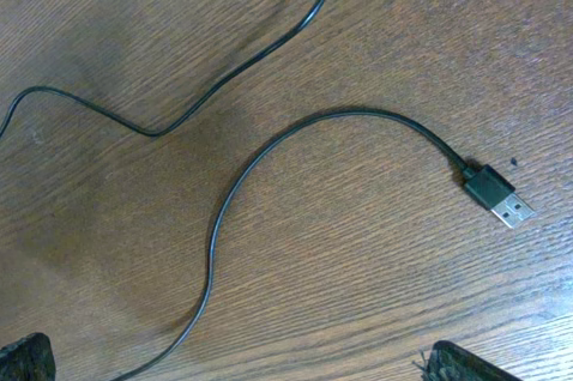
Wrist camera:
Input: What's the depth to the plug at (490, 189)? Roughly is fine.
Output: 18 cm
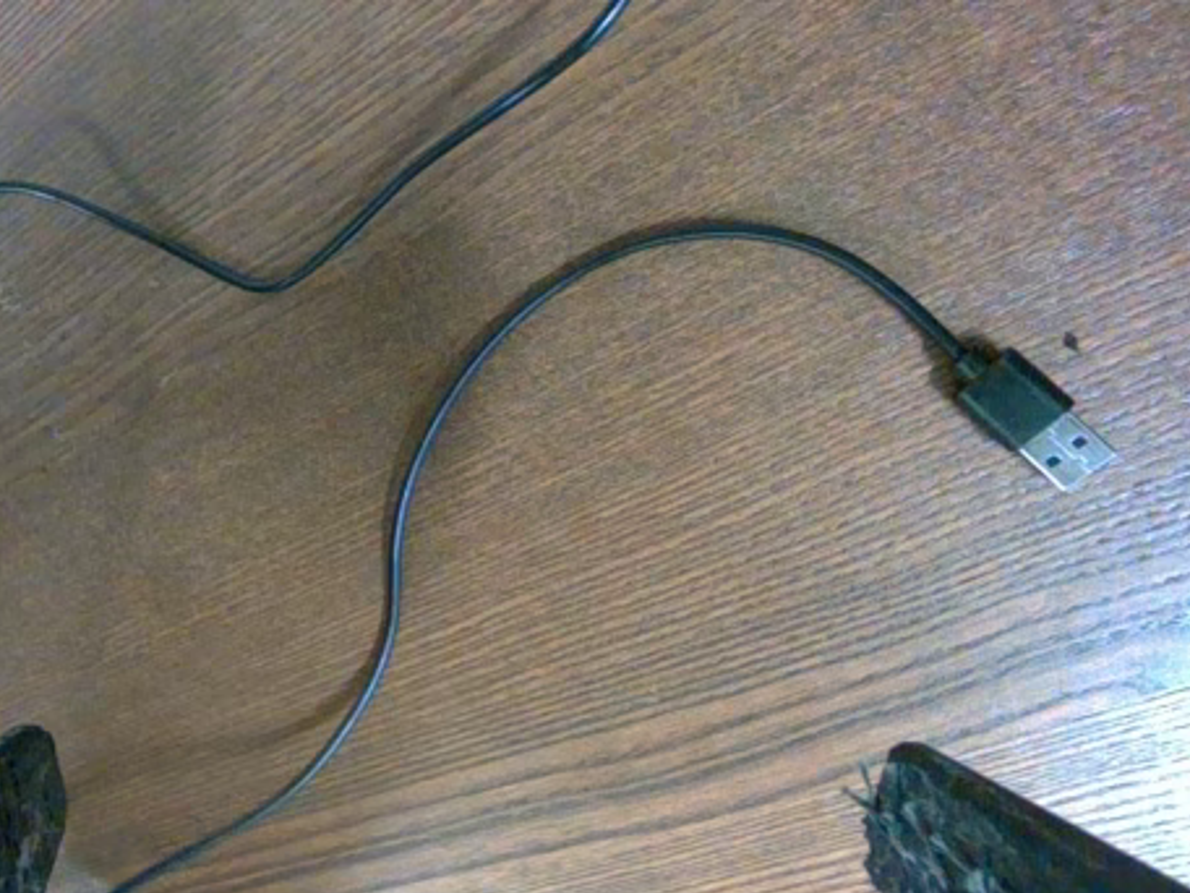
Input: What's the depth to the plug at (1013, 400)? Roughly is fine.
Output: 17 cm
